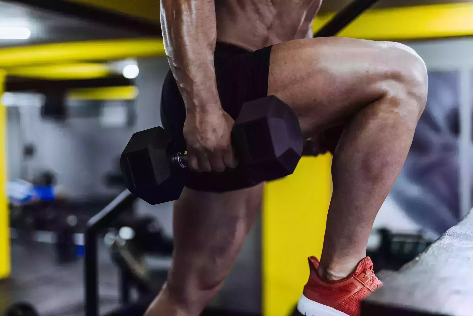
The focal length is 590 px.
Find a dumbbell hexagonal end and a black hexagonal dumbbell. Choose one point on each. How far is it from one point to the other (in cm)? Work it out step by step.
Dumbbell hexagonal end: pixel (267, 138), depth ≈ 100.9 cm
Black hexagonal dumbbell: pixel (249, 144), depth ≈ 103.3 cm
Difference in the image plane ≈ 3.2 cm
Depth difference = 103.3 − 100.9 = 2.4 cm
Total distance = √(difference in the image plane² + depth difference²) = √(3.2² + 2.4²) = 4.0 cm
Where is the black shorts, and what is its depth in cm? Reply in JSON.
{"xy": [232, 95], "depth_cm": 117.6}
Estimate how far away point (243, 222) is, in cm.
158.2
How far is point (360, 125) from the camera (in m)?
1.088
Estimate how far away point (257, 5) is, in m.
1.328
